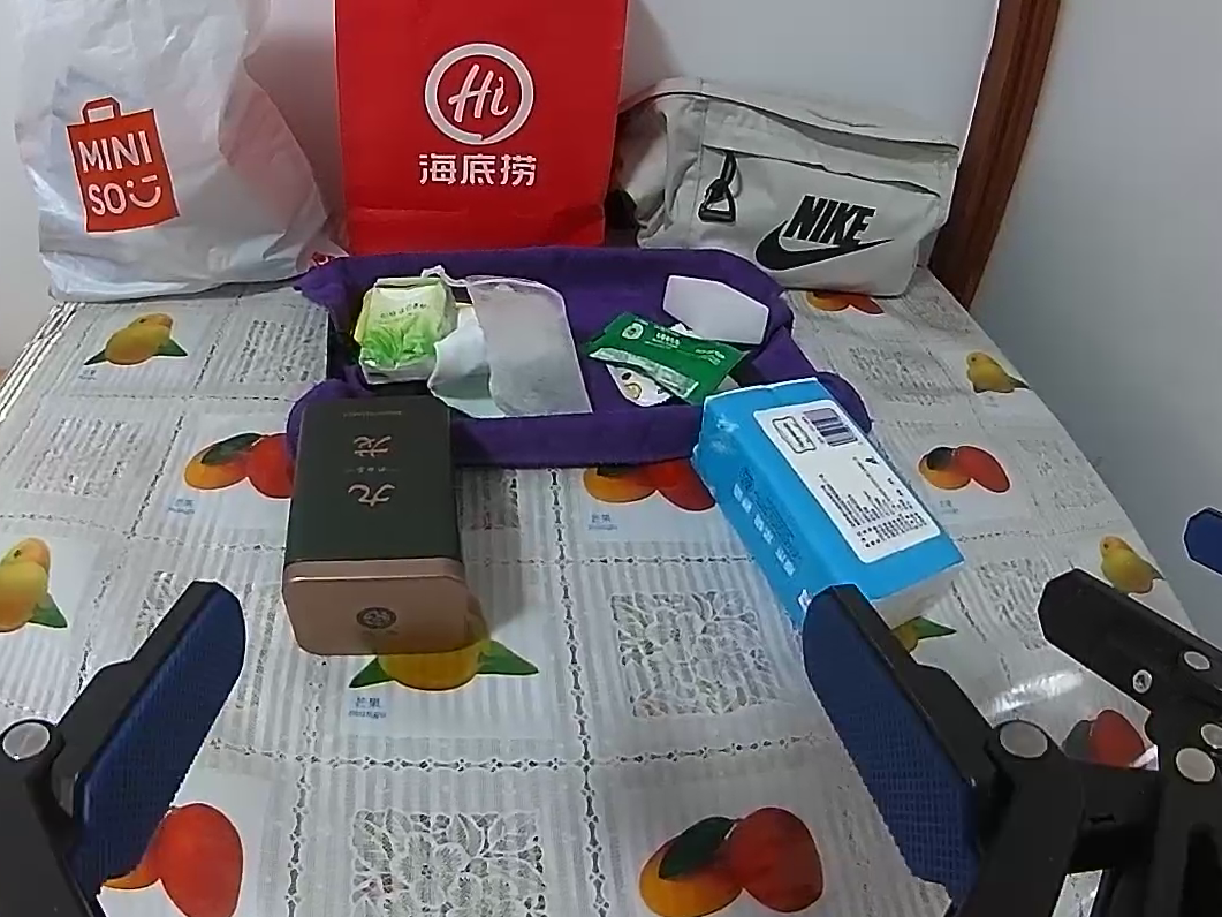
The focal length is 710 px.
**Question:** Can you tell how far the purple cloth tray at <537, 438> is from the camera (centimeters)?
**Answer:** 41 centimeters

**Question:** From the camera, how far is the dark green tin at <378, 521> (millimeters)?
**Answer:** 308 millimeters

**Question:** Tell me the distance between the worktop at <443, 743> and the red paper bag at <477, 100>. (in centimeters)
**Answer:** 46 centimeters

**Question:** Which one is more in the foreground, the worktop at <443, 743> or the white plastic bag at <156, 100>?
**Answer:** the worktop

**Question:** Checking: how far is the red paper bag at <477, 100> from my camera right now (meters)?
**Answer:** 0.53 meters

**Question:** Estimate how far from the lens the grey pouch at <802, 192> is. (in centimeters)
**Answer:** 58 centimeters

